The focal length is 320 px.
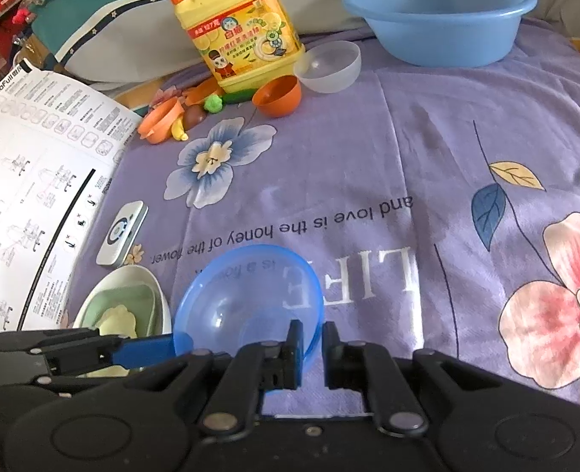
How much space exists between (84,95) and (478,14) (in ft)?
2.636

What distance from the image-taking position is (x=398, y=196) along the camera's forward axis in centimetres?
25.4

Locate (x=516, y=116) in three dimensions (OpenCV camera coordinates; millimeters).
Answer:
(230, -128, 248)

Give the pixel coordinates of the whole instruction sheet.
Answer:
(24, 183)

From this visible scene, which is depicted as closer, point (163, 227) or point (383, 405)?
point (383, 405)

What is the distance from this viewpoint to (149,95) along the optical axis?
64.3cm

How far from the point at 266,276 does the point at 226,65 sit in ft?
1.289

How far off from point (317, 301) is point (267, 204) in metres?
0.171

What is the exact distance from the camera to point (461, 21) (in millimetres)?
234

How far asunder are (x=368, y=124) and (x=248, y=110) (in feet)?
0.671

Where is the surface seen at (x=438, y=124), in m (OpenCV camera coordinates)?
(0.149, -0.116, 0.284)

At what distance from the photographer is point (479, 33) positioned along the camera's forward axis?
0.254 metres

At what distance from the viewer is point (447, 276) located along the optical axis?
20.0 cm

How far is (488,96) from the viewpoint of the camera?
0.278 metres

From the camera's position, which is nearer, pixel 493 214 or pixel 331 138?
pixel 493 214

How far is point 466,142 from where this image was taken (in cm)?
25.8

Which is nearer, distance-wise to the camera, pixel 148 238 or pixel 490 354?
pixel 490 354

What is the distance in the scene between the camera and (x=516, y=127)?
0.242 metres
